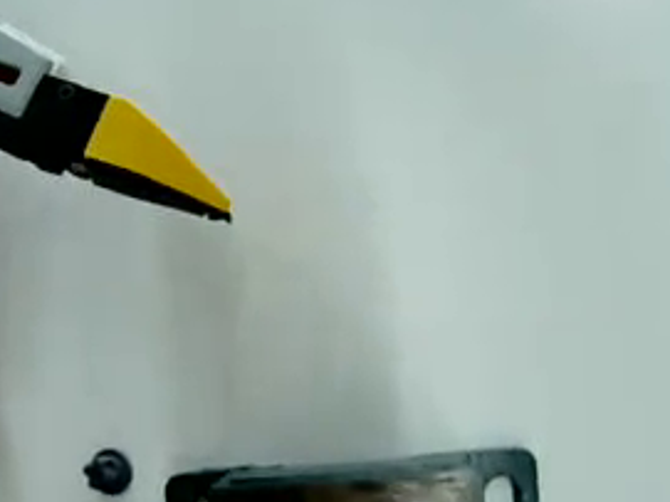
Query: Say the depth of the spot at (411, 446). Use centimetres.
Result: 18.1 cm
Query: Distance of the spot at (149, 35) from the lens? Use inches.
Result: 10.2 in
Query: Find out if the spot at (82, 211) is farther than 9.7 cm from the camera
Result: Yes
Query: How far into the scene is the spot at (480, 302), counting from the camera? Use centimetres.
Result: 19.8 cm
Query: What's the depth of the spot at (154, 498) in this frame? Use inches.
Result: 7.0 in
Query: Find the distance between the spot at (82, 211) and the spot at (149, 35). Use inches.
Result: 4.2 in
